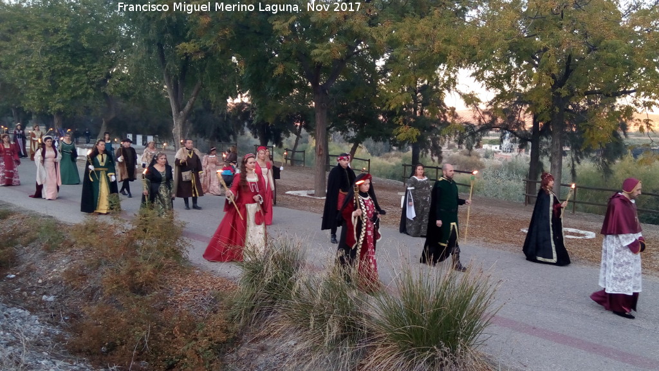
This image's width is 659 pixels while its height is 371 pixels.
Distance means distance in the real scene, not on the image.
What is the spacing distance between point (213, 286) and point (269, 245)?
104 centimetres

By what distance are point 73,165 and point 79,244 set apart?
9849mm

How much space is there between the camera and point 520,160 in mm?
38250

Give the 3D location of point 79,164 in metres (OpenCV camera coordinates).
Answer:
(-11.43, -0.96, 26.61)

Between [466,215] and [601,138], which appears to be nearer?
[601,138]

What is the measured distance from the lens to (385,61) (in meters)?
18.4

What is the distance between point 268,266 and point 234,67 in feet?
50.6

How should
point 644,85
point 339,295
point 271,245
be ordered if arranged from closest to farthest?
point 339,295, point 271,245, point 644,85

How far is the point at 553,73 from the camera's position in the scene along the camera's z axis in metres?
11.9

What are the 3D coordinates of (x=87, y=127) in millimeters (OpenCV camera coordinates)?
(-21981, -5284, 52812)

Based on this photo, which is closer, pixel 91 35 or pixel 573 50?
pixel 573 50

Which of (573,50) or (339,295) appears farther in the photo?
(573,50)

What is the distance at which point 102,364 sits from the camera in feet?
20.3

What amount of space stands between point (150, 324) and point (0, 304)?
2348mm

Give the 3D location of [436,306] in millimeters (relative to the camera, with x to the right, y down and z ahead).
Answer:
(917, 1039, 5012)

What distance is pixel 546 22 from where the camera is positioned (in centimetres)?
1216

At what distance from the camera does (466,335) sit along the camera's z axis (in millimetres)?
4988

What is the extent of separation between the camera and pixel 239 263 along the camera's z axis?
23.7 ft

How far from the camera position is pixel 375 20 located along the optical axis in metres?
15.1

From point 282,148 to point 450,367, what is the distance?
114 ft

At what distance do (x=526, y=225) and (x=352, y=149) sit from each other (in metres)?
15.0

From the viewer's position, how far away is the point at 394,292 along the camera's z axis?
18.0ft

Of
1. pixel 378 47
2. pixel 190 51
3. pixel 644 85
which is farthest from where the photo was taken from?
pixel 190 51
